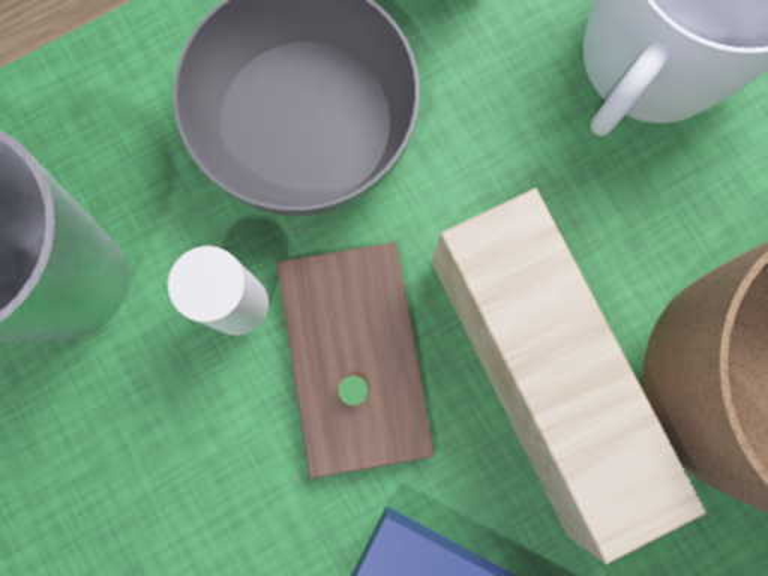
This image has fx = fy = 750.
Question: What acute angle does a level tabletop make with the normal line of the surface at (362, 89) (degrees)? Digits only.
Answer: 90

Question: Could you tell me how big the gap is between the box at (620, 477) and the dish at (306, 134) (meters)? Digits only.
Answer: 0.039

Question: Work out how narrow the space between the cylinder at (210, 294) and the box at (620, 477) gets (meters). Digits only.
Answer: 0.083

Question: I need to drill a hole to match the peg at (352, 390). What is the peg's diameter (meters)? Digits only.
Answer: 0.013

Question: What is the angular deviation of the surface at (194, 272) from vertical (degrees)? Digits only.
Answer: 90

